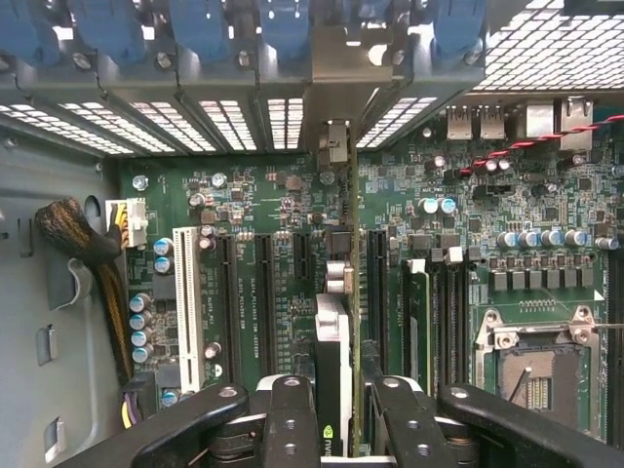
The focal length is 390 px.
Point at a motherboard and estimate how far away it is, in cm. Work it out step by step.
Location: (482, 275)
Endpoints: (127, 259), (608, 284)
Size in pixels = √((608 - 127)² + (284 - 259)²) = 482 px
True size ≈ 27.6 cm
Depth = focal length × true size / size in pixels = 390 × 27.6 / 482 = 22.3 cm
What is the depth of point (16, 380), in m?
0.13
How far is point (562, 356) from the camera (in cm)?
22.3
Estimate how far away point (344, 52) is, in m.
0.10
